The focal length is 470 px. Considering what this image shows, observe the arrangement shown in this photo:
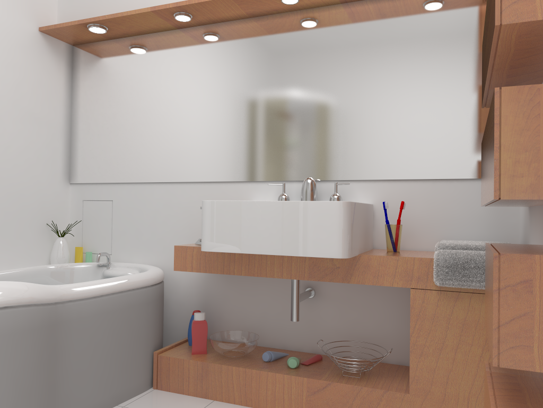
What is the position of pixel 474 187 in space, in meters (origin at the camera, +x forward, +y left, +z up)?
(2.11, -0.91, 0.07)

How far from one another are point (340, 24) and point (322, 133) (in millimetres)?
550

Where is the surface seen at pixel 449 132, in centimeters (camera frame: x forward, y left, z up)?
(215, -82, 33)

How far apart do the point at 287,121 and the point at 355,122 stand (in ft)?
1.18

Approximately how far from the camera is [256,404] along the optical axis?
82.8 inches

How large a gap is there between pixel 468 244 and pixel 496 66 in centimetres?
75

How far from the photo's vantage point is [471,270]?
1.75 m

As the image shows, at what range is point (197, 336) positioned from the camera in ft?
7.64

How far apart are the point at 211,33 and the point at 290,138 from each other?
781 millimetres

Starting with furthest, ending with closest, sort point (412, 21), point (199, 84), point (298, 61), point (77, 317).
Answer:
1. point (199, 84)
2. point (298, 61)
3. point (412, 21)
4. point (77, 317)

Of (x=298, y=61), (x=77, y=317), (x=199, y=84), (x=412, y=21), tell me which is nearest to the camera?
(x=77, y=317)

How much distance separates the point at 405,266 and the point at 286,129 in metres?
0.97

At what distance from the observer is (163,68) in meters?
2.76

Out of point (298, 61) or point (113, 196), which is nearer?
point (298, 61)

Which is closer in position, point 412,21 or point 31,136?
point 412,21

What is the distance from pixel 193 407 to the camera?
2108mm

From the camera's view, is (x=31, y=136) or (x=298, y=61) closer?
(x=298, y=61)

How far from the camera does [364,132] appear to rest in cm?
230

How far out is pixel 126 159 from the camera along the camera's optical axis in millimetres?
2842

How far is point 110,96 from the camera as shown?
9.52 ft

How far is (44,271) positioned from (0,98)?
97cm

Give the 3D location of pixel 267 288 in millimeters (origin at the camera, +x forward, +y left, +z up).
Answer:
(2484, 21, -444)

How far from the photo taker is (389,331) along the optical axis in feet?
7.35
